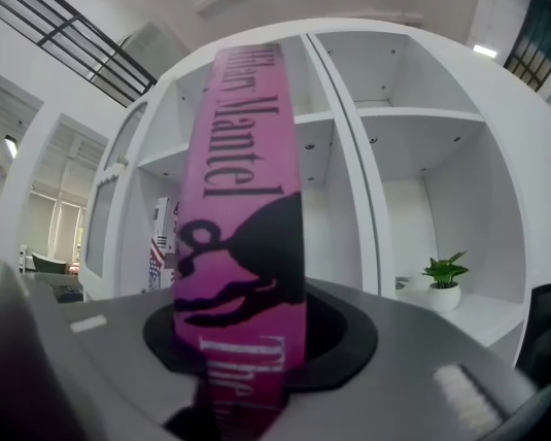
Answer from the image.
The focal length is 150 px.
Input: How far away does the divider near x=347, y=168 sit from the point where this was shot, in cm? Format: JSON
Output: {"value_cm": 15.8}
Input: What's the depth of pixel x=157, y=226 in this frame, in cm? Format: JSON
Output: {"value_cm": 29.2}
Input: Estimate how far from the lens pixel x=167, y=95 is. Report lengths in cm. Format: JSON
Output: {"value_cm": 28.7}
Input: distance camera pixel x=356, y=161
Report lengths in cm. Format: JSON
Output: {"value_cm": 15.5}
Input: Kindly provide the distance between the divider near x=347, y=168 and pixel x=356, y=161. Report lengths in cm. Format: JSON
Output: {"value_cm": 1.3}
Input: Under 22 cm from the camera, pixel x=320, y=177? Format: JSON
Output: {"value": false}
